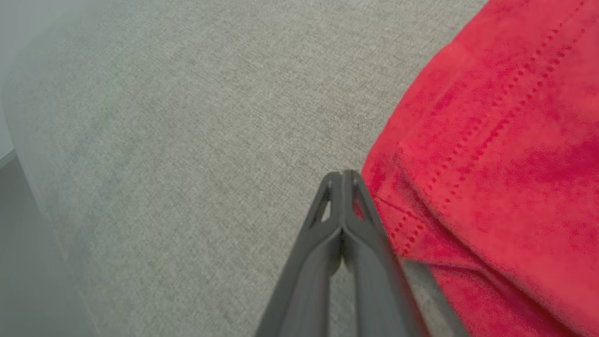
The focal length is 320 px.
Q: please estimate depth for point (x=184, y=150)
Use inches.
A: Somewhere near 7.0 in.
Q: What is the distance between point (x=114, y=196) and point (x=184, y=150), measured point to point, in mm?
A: roughly 50 mm
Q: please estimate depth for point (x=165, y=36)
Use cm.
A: That's 25.0 cm.
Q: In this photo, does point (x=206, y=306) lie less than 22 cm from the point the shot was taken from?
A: Yes
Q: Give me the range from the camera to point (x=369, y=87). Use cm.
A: The depth is 15.1 cm.
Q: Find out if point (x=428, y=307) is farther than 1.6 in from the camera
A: Yes
